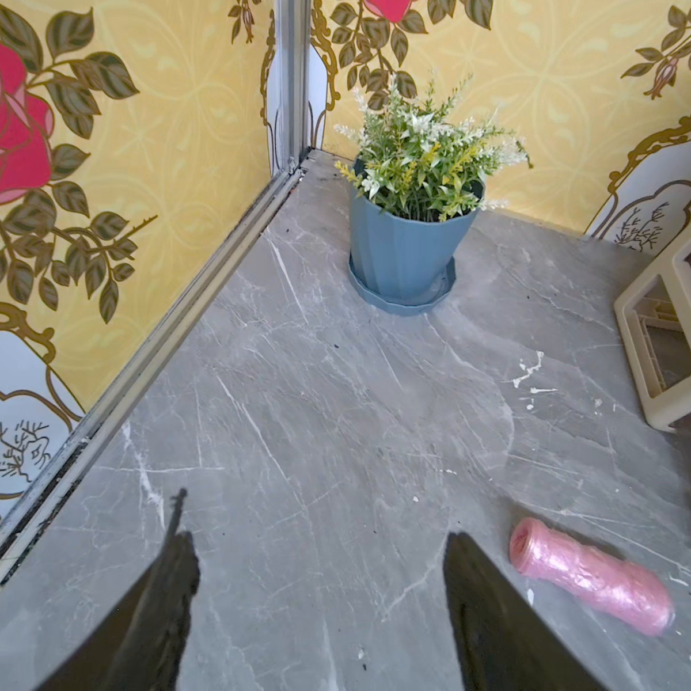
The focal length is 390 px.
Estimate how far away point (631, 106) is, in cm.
45.2
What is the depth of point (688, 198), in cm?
49.3
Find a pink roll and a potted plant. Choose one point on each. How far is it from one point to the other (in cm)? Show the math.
Pink roll: pixel (617, 586), depth ≈ 28.2 cm
Potted plant: pixel (425, 162), depth ≈ 32.5 cm
Gap in the image plane ≈ 33.4 cm
Depth gap = 32.5 - 28.2 = 4.3 cm
Straight-line distance = sqrt(gap in the image plane^2 + depth gap^2) = sqrt(33.4^2 + 4.3^2) = 33.7 cm
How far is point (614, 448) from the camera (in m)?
0.376
